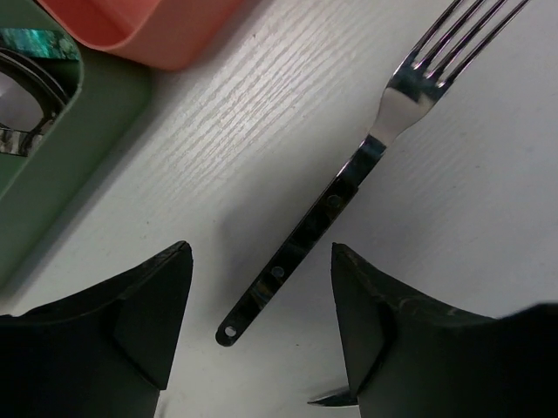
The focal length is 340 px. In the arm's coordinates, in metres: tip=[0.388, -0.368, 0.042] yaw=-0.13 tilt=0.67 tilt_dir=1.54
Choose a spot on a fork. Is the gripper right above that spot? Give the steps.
Fork: at (421, 80)
Going straight down, the gripper lands at: (267, 231)
Error right in the image ≈ 0.071 m
Error up in the image ≈ 0.074 m
Image right, in the arm's axes = (cos(yaw), sin(yaw)) = (cos(-0.13), sin(-0.13)) = (0.992, -0.130)
Image up, in the arm's axes = (-sin(yaw), cos(yaw)) = (0.130, 0.992)
Move = error right · image right + error up · image up = 0.071 · (0.992, -0.130) + 0.074 · (0.130, 0.992) = (0.080, 0.064) m
New position = tip + move = (0.388, -0.368) + (0.080, 0.064) = (0.468, -0.304) m
Distance to move = √(0.080² + 0.064²) = 0.102 m
Lined up (within 0.02 m)? 0.102 ≥ 0.02, so no
